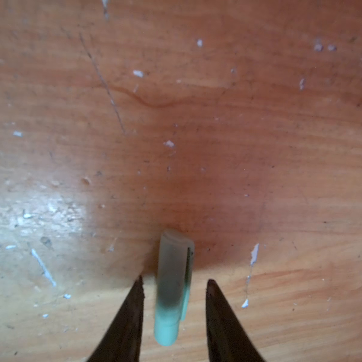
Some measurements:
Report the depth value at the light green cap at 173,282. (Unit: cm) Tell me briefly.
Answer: That's 9.1 centimetres.
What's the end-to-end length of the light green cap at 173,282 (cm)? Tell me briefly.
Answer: 5.6 centimetres.
